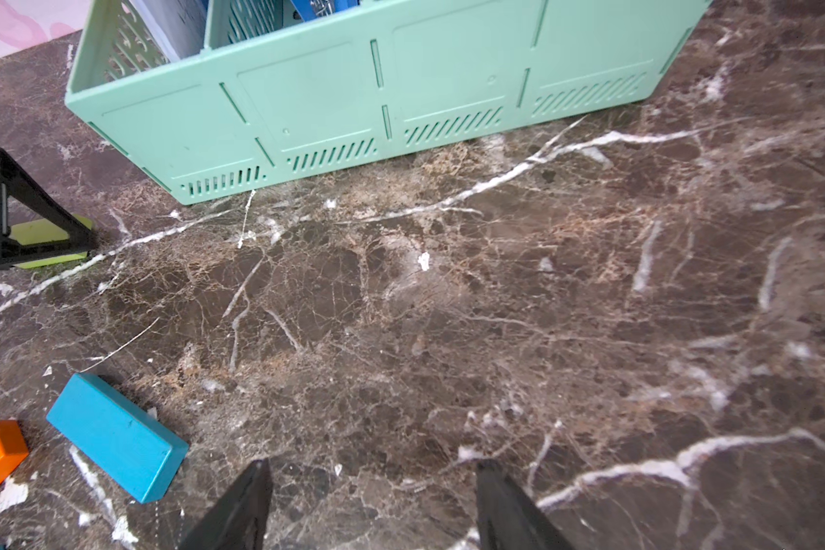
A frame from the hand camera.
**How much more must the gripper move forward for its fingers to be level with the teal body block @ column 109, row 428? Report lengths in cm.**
About 7.2 centimetres.

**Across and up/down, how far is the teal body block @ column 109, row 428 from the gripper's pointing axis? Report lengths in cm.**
Left 15.2 centimetres / down 6.3 centimetres.

